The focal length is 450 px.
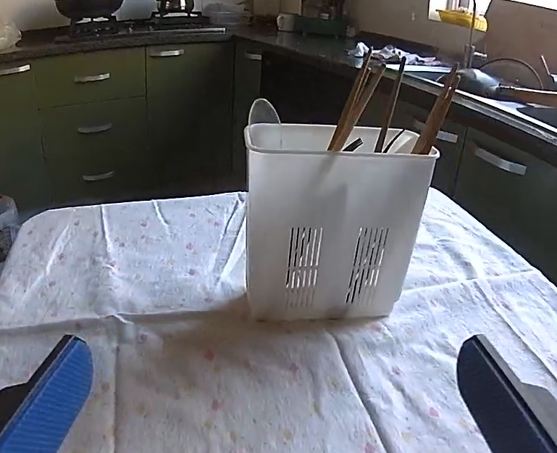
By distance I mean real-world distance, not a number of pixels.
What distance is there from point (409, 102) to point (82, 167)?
1.42 metres

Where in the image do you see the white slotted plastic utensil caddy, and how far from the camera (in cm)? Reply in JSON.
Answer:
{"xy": [340, 222], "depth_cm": 33.3}

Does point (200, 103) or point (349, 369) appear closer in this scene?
point (349, 369)

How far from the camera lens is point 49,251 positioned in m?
0.44

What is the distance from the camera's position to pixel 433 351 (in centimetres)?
35.4

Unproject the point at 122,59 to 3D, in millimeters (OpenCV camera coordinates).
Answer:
(-637, -678, 1652)

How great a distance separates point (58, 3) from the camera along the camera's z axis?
5.247ft

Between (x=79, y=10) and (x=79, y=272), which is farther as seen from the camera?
(x=79, y=10)

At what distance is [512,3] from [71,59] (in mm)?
1648

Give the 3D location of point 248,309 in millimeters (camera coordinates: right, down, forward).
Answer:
(-26, 74, 392)

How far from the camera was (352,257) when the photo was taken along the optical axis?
13.87 inches

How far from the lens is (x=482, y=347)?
0.325 ft

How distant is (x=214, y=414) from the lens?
0.953 ft

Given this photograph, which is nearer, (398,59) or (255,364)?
(255,364)

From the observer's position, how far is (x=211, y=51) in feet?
5.94

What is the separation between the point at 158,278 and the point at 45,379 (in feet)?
1.12

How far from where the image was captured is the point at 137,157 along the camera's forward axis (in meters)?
1.91

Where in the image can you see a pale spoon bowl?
(264, 109)

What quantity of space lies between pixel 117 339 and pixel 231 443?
0.14 m
